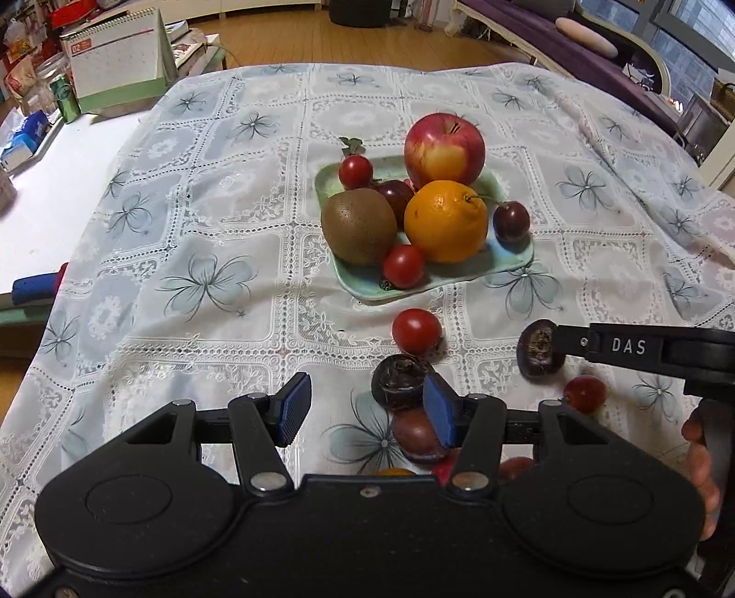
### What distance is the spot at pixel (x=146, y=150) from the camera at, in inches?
14.4 inches.

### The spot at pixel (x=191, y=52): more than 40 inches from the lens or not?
No.

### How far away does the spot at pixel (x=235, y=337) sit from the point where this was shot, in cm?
22.7 centimeters.

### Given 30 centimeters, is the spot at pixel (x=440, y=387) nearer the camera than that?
Yes.

